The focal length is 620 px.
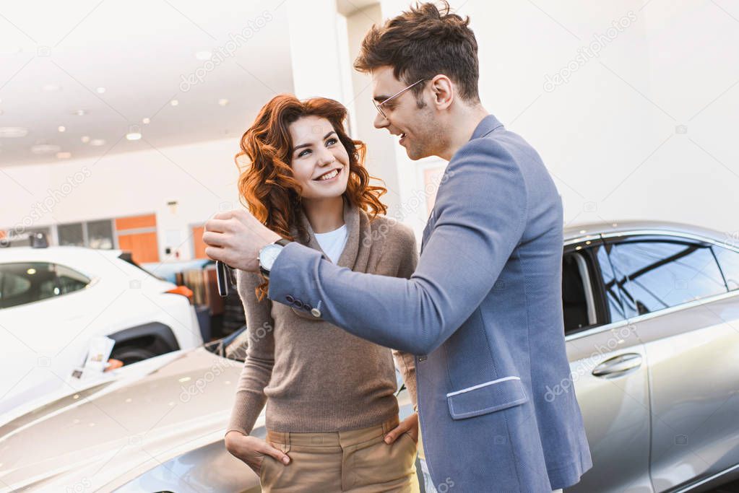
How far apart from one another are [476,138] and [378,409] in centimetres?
69

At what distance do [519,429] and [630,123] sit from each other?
14.9 feet

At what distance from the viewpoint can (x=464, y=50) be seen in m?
1.09

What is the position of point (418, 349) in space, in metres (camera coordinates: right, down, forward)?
(0.07, 0.15, 0.88)

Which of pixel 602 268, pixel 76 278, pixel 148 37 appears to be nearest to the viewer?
pixel 602 268

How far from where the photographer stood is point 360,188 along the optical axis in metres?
1.56

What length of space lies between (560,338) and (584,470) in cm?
27

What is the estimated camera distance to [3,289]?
404 cm

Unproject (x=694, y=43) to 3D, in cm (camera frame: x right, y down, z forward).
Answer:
(249, -155, 476)

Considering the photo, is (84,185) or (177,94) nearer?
(177,94)

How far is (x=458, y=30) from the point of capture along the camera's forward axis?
1.09 m

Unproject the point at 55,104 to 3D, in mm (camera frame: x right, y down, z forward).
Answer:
(-4226, -1918, 8383)

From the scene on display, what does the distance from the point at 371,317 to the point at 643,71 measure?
491 centimetres

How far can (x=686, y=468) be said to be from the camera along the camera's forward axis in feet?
7.13

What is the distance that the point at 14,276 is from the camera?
408cm

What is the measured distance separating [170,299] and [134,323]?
11.5 inches

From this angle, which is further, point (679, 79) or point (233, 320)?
point (233, 320)

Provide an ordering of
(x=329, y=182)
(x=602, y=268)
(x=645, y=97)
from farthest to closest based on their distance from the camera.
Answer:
1. (x=645, y=97)
2. (x=602, y=268)
3. (x=329, y=182)

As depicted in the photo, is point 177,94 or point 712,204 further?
point 177,94

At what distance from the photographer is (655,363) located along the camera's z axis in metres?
2.07

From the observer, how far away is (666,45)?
4.91 metres

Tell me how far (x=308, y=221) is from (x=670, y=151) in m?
4.28

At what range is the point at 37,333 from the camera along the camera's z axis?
3.85 m
